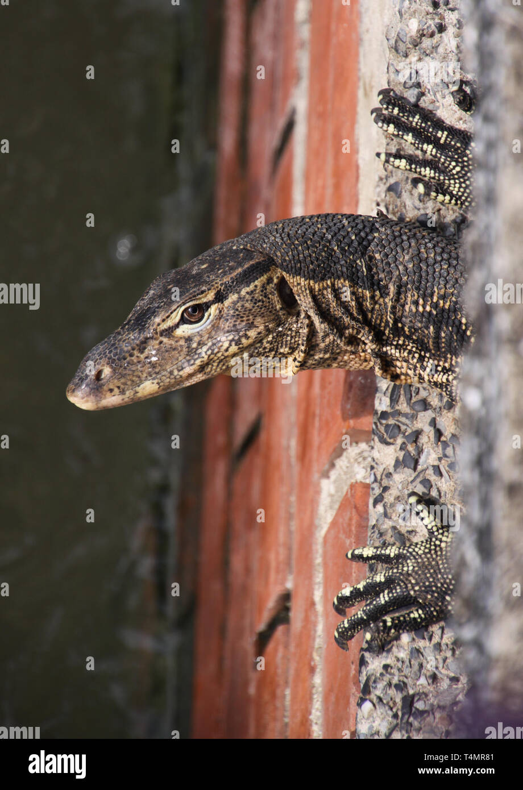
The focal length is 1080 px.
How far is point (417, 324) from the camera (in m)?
0.40
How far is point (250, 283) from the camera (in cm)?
42.5
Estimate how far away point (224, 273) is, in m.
0.43
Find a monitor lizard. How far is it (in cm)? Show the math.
Location: (319, 326)
Opposite edges: (343, 646), (382, 93)
Size in pixels = sqrt((382 - 343)^2 + (646 - 93)^2) = 554 px
Actual size: about 21.0 cm
Depth = focal length * actual size / size in pixels = 1080 * 21.0 / 554 = 40.9 cm
